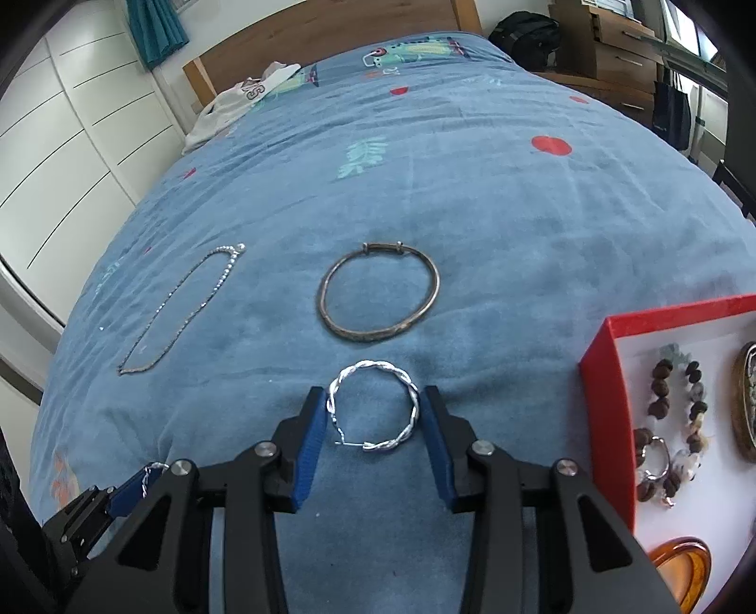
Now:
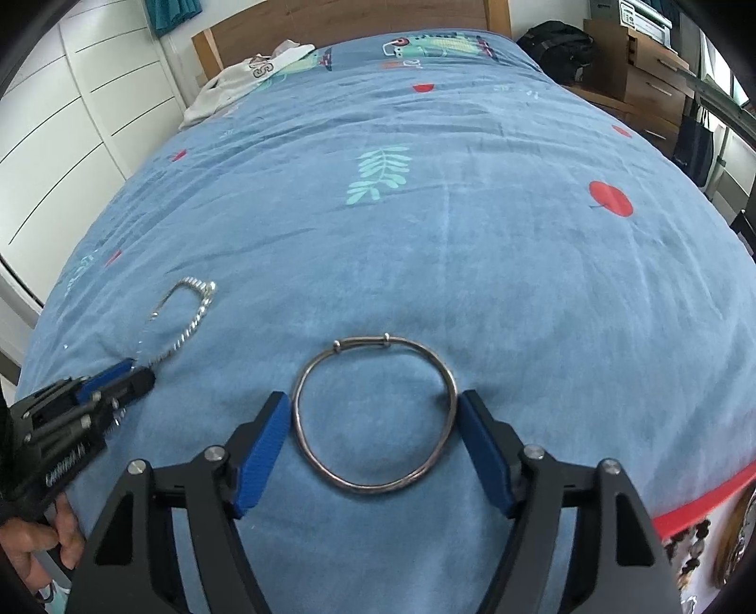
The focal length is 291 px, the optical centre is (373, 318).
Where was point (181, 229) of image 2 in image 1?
[208, 218]
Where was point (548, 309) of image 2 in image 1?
[487, 211]
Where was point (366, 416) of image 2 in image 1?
[357, 286]
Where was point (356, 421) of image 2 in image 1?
[350, 290]
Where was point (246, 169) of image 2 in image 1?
[257, 170]
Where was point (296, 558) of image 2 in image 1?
[304, 396]
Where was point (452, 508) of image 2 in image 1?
[425, 332]
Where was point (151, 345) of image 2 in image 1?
[192, 294]
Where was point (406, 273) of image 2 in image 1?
[383, 207]
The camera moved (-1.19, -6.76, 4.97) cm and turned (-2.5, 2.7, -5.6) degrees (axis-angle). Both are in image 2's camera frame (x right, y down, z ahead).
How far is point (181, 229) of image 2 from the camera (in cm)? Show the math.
In image 1: (208, 218)
Lens distortion: too large to triangulate
Estimated depth ≈ 23.7 cm
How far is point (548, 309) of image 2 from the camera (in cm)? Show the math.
In image 1: (487, 211)
Lens distortion: too large to triangulate
Estimated depth ≈ 12.6 cm
